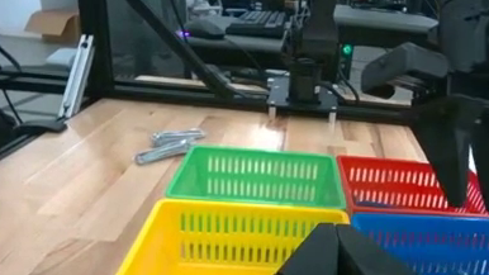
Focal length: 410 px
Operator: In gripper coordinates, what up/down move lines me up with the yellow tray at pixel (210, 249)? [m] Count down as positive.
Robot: 0.126
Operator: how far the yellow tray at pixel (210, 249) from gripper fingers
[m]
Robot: 0.252
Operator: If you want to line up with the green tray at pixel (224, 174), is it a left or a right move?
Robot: left
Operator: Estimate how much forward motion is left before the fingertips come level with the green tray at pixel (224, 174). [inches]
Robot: 12.4
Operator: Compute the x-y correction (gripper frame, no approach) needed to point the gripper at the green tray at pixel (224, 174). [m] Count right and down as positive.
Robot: (-0.094, 0.104)
